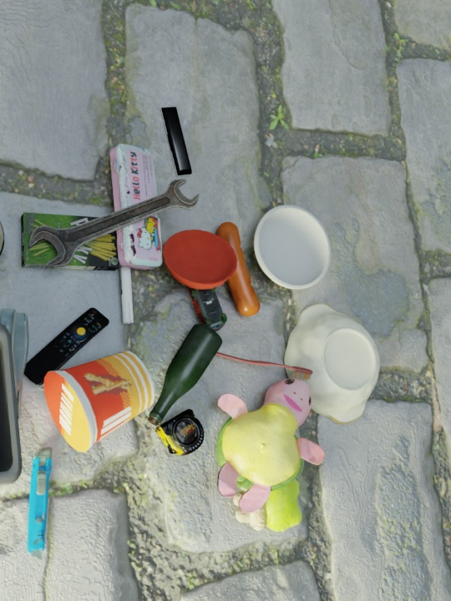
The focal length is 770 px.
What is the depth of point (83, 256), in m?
1.18
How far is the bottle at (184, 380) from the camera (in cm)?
120.6
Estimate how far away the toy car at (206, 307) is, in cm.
125.4
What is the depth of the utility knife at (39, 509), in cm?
110.5
